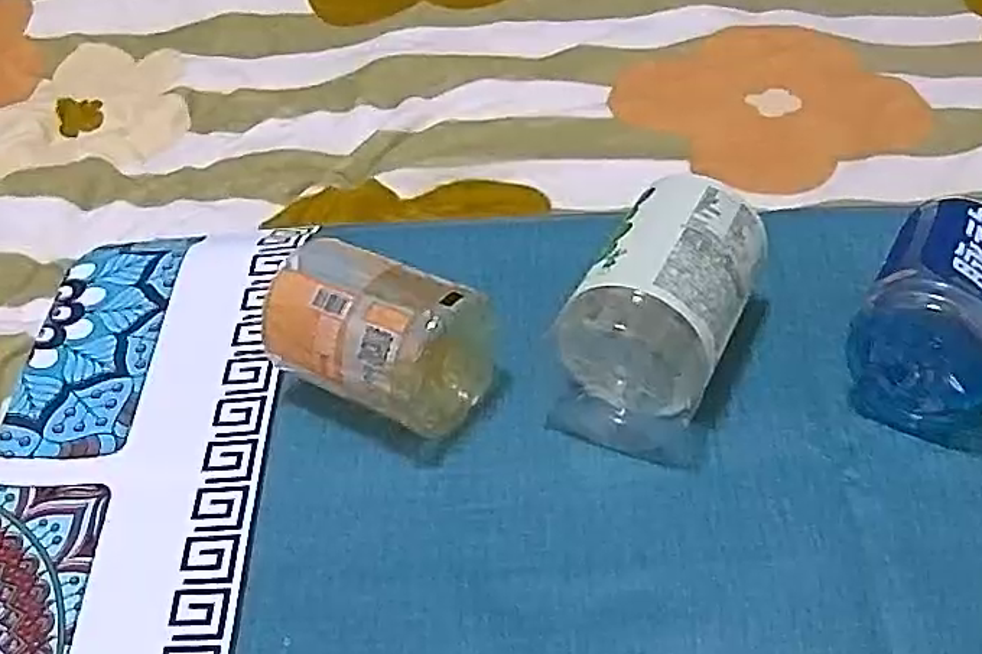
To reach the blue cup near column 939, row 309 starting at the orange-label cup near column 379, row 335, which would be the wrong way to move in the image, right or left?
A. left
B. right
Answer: A.
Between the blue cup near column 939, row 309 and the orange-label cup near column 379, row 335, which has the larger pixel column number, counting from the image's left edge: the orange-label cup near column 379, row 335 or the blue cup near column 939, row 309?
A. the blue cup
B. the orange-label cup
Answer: A.
